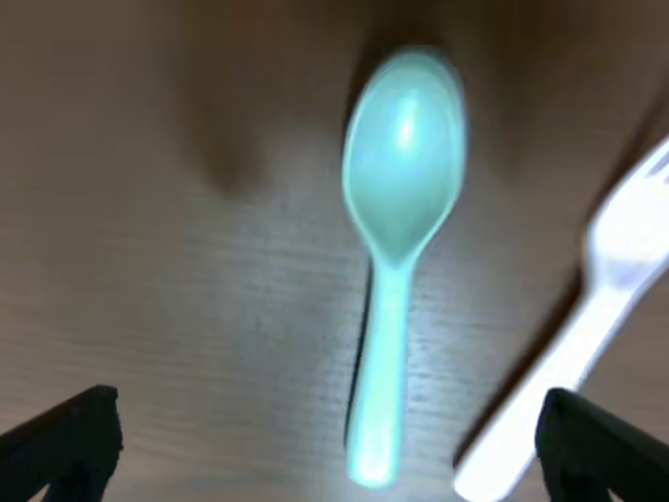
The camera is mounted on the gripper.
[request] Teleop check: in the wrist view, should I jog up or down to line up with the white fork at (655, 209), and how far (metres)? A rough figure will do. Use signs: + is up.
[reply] 0.03
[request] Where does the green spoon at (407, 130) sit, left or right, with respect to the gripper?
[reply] right
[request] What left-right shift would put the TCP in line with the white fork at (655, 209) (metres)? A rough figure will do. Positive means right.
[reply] 0.09
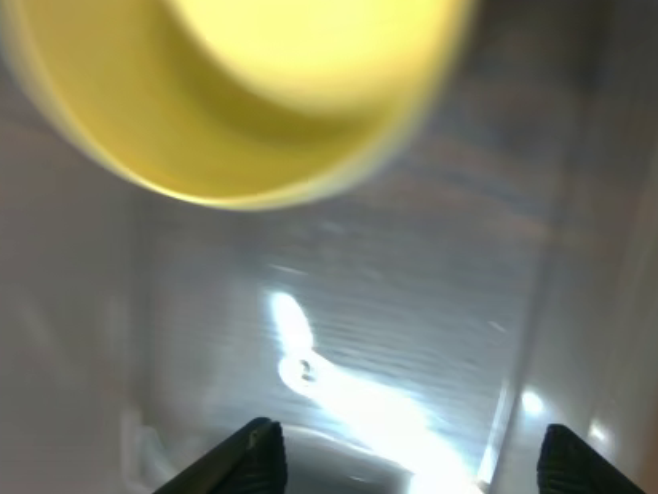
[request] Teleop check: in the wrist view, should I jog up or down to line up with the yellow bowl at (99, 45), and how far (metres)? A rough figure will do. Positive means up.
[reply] 0.07
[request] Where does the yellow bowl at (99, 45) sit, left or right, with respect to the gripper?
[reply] left
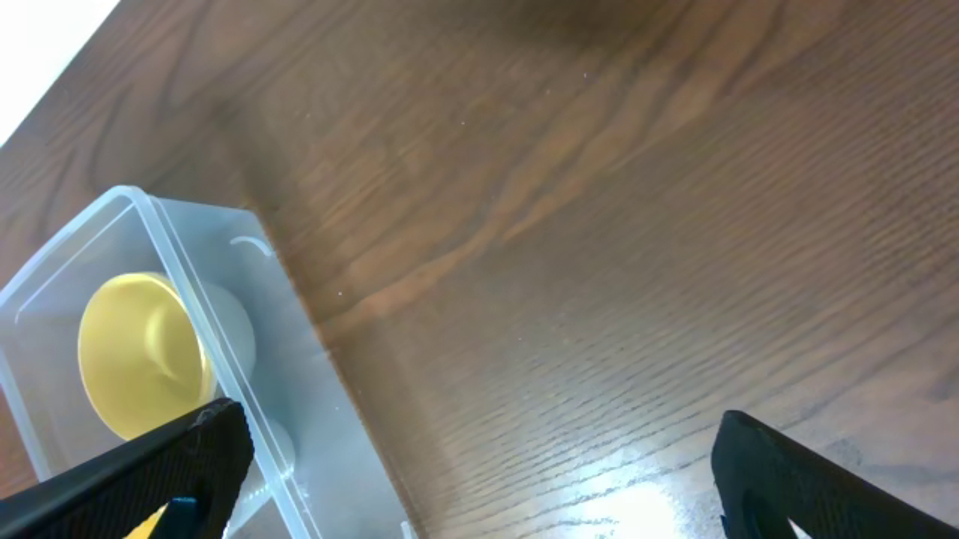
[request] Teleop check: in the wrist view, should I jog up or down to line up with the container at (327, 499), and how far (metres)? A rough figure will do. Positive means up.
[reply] -0.24
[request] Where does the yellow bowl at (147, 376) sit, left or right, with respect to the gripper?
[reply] left
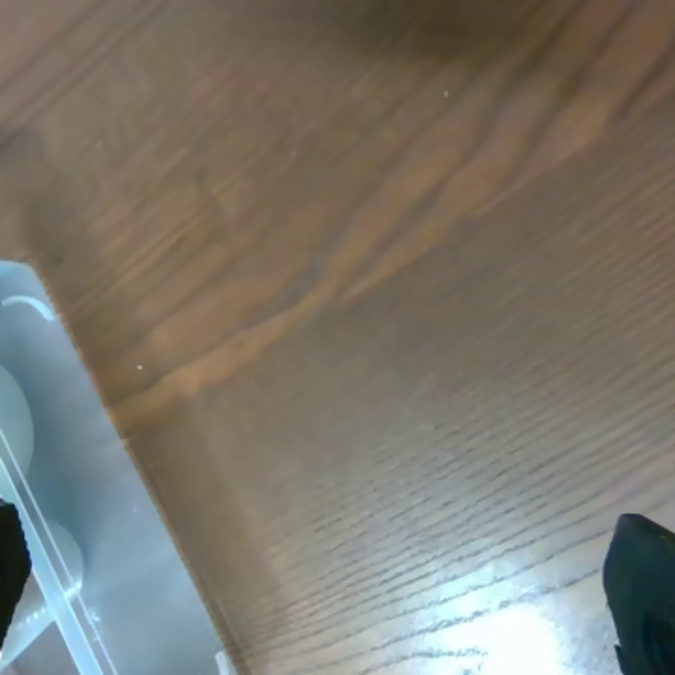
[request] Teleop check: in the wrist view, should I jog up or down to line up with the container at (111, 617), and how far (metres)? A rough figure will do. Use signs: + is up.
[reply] -0.23
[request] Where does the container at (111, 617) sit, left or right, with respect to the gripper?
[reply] left
